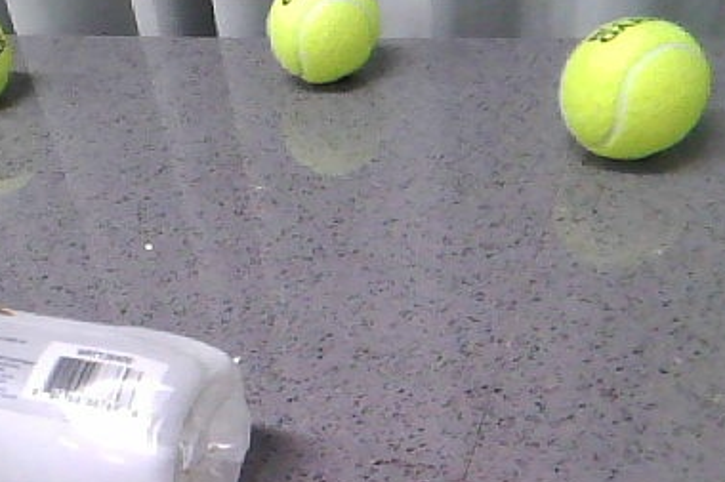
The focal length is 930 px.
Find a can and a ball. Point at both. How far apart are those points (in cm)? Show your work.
Can: pixel (98, 431), depth ~ 28.0 cm
Ball: pixel (636, 79), depth ~ 41.7 cm
Offset in the image plane ~ 26.1 cm
Depth offset = 41.7 - 28.0 = 13.7 cm
Distance = sqrt(offset in the image plane**2 + depth offset**2) = sqrt(26.1**2 + 13.7**2) = 29.5 cm
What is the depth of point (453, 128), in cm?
51.3
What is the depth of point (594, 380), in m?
0.347
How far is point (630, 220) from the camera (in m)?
0.421
